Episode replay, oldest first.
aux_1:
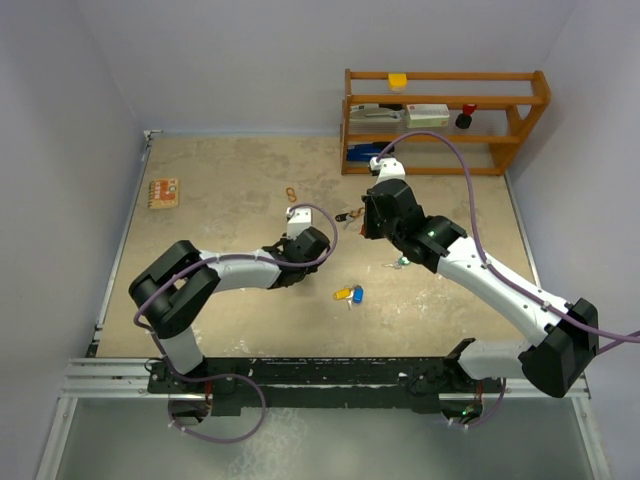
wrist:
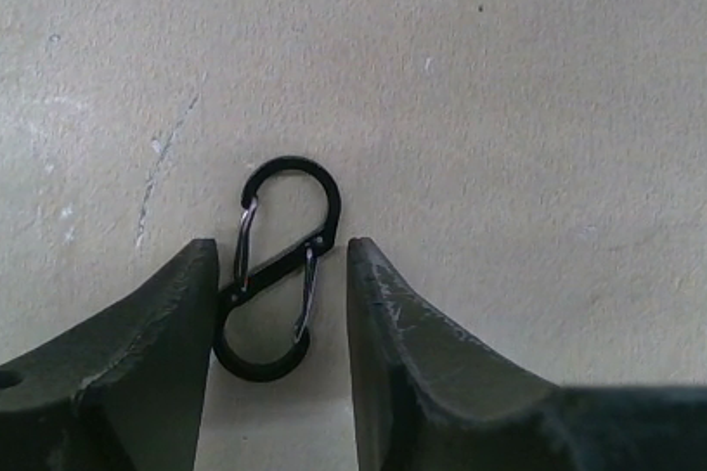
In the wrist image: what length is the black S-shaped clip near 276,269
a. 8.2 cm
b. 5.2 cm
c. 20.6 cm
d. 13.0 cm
b
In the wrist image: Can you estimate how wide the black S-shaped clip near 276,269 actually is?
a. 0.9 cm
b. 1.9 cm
b
